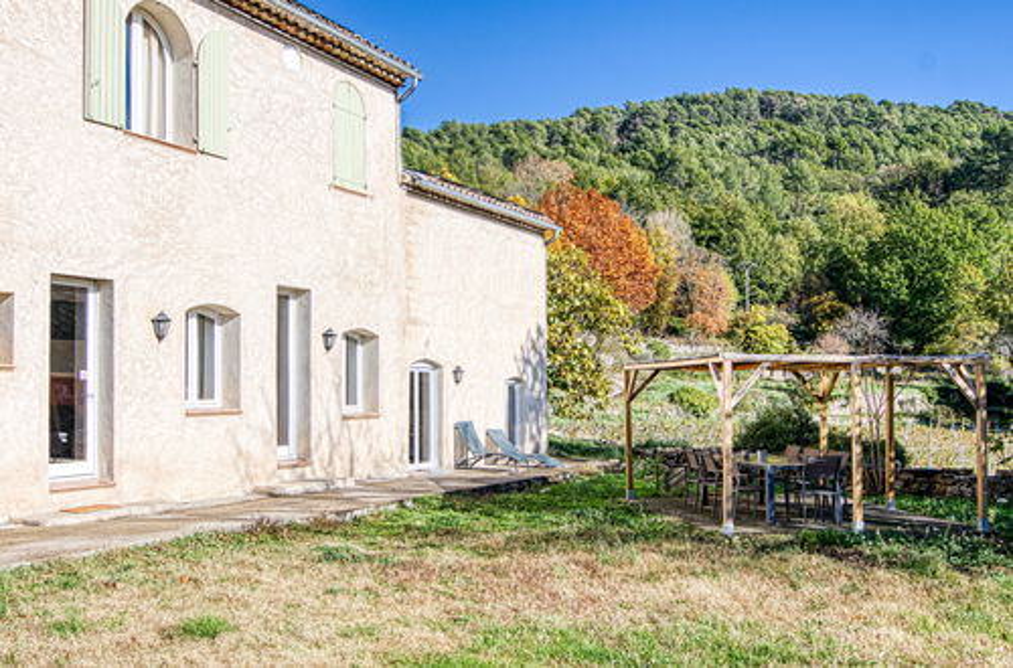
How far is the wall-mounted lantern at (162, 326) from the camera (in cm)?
1147.7
